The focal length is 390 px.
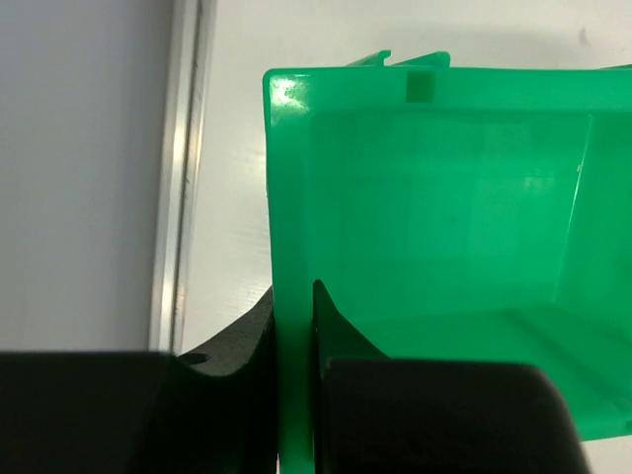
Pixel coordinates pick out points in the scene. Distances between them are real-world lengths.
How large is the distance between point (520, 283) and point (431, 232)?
6.4 cm

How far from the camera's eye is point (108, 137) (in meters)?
0.245

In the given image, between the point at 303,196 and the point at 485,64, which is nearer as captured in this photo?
the point at 303,196

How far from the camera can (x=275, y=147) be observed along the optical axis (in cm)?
8.7

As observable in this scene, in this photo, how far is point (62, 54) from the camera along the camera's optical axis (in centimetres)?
19.7

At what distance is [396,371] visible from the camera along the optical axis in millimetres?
33

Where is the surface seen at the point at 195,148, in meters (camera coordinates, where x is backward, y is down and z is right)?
(-0.280, -0.066, -0.087)

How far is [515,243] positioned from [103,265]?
260 millimetres

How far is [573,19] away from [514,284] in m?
0.189

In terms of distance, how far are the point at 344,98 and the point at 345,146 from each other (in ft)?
0.354

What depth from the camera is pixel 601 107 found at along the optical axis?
92mm

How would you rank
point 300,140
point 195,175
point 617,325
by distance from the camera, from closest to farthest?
point 300,140 → point 617,325 → point 195,175

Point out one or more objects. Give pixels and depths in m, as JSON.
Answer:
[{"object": "green bin", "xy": [443, 197], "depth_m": 0.205}]

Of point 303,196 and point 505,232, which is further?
point 505,232

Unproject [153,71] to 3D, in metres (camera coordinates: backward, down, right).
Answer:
(-0.278, -0.122, -0.117)

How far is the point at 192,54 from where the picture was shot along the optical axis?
27.9cm

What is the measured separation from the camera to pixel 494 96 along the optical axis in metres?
0.088

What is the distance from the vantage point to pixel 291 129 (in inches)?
3.40
